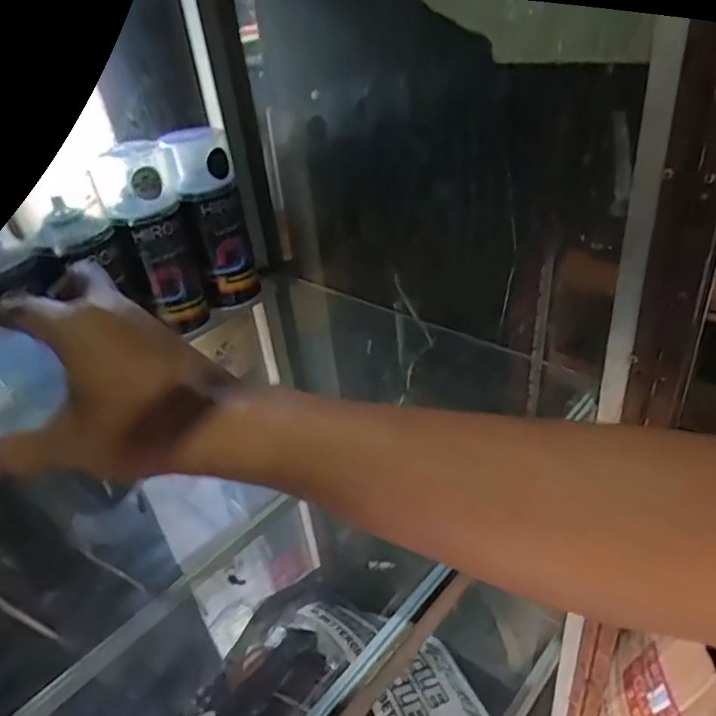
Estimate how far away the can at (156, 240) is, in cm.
54.1
